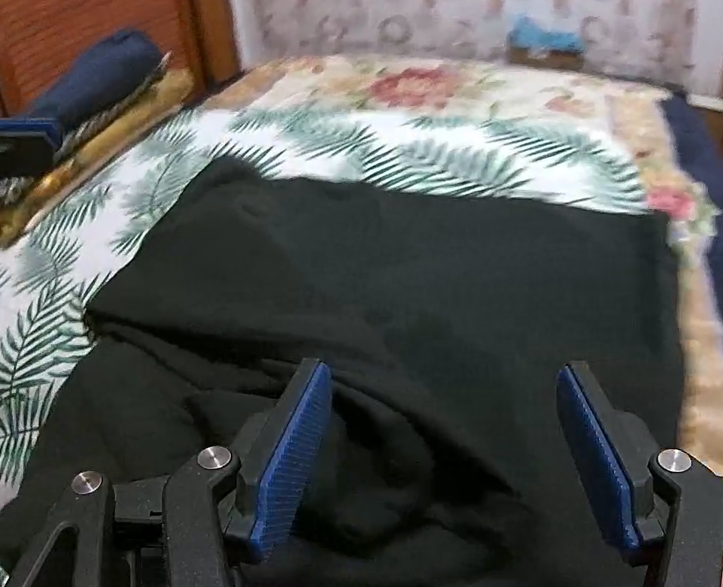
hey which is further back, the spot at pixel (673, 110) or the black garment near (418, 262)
spot at pixel (673, 110)
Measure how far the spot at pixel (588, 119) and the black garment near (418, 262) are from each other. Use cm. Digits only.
99.3
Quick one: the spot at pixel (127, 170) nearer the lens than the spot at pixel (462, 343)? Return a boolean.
false
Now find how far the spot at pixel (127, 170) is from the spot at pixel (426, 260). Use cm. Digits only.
36.3
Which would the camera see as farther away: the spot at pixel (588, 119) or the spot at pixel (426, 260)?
spot at pixel (588, 119)
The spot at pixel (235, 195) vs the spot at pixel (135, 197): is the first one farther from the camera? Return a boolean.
false
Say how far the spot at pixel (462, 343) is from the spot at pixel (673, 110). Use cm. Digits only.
129.1
